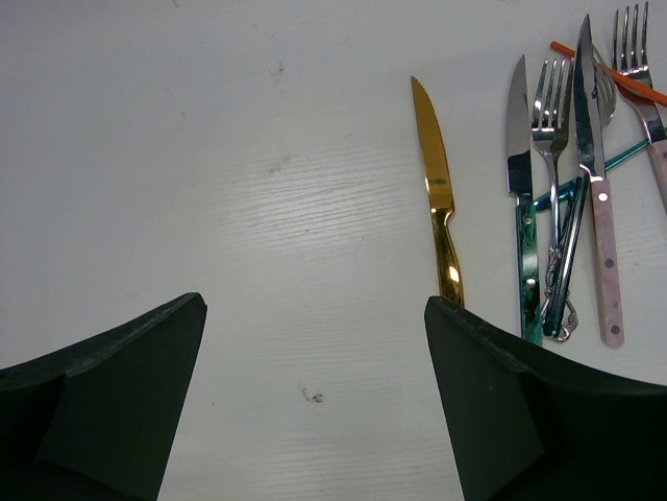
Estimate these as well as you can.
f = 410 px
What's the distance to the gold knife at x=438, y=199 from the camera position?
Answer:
Estimated at 311 mm.
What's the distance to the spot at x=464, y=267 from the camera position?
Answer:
Estimated at 304 mm.
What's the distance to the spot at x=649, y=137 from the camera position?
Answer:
Estimated at 289 mm.
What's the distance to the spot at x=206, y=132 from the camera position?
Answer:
Estimated at 355 mm.
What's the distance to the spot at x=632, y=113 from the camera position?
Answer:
Estimated at 298 mm.
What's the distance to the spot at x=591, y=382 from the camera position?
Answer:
Estimated at 70 mm.
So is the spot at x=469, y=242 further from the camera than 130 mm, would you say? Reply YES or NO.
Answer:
YES
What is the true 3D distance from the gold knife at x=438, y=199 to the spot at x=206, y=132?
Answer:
About 206 mm, straight-line.
